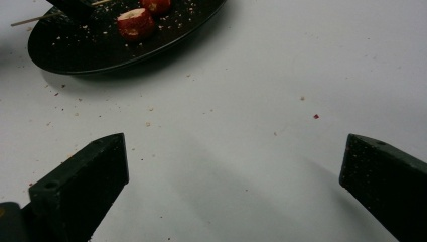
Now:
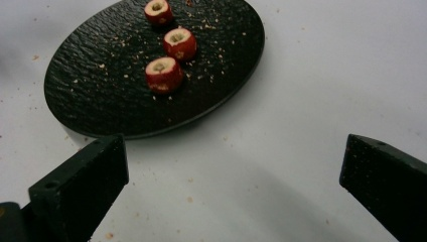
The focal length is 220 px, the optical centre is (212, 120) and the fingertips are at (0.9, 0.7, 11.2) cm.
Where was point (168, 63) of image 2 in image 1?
[139, 11]
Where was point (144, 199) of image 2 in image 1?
[108, 127]
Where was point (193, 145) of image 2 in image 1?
[159, 83]
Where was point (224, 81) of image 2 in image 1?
[189, 25]
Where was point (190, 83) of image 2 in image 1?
[161, 32]
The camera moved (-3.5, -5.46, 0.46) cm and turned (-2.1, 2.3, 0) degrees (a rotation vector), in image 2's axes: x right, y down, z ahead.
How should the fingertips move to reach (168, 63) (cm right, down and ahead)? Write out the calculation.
Same point in image 1: (139, 11)
Lens distortion: small
Corrected for the turn = (139, 11) rotated by (2.1, -2.3, 0) degrees = (128, -1)
Shift in y = -1 - 63 = -64 px
Pixels from centre = -1 - 120 = -121 px
Depth = (focal length * move down - pixels from centre * move ahead) / shift = (220 * (-5.46) - (-121) * 0.46) / (-64) = (-1201.2 - (-55.66)) / (-64) = -1145.54 / (-64) = 17.9 cm
Right of the camera = (x - centre x) * depth / focal length = (168 - 212) * 17.9 / 220 = -3.6 cm
Down from the camera = (y - centre y) * depth / focal length = (63 - 120) * 17.9 / 220 = -4.6 cm
From the fingertips = (right, down, depth) - fingertips = (-3.6, -4.6, 17.9) - (0.9, 0.7, 11.2) = (-4.5, -5.3, 6.7) cm
If I closed now, would that point be between the fingertips? no
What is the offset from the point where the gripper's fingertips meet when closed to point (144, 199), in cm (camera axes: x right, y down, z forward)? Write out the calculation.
Same point in image 1: (108, 127)
Lens distortion: small
Corrected for the turn = (108, 127) rotated by (2.1, -2.3, 0) degrees = (97, 119)
Shift in y = 119 - 199 = -80 px
Pixels from centre = 119 - 120 = -1 px
Depth = (focal length * move down - pixels from centre * move ahead) / shift = (220 * (-5.46) - (-1) * 0.46) / (-80) = (-1201.2 - (-0.46)) / (-80) = -1200.74 / (-80) = 15.0 cm
Right of the camera = (x - centre x) * depth / focal length = (144 - 212) * 15.0 / 220 = -4.6 cm
Down from the camera = (y - centre y) * depth / focal length = (199 - 120) * 15.0 / 220 = 5.4 cm
From the fingertips = (right, down, depth) - fingertips = (-4.6, 5.4, 15.0) - (0.9, 0.7, 11.2) = (-5.5, 4.7, 3.8) cm
If I closed now, would that point be between the fingertips? no
